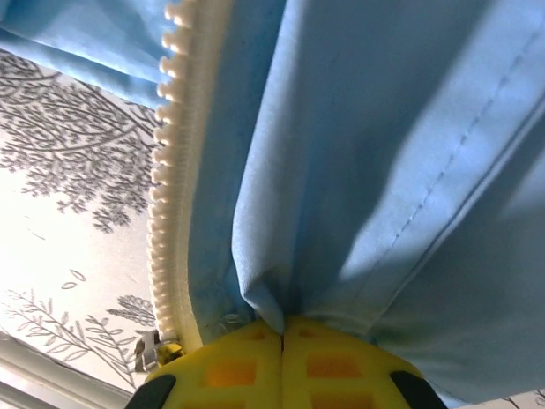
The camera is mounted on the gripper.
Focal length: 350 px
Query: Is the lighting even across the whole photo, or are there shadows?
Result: It's uneven, with bright patches and soft shadows across the folds.
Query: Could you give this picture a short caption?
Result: Yellow gripper pinching a blue zippered garment
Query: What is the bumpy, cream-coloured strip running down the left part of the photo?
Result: One side of an open zipper
Query: Could you check if the cream zipper teeth at (170,167) is closer to the camera than 6 in? True or false?
Result: True
Query: Check whether the spot at pixel (501,226) lies at a greater depth than the spot at pixel (52,293). True or false?
Result: False
Query: Compare the depth of the spot at pixel (483,366) and the spot at pixel (255,55). Which is farther?
Result: The more distant is the spot at pixel (483,366).
Query: The spot at pixel (473,204) — depth?
Result: Around 2.9 in.
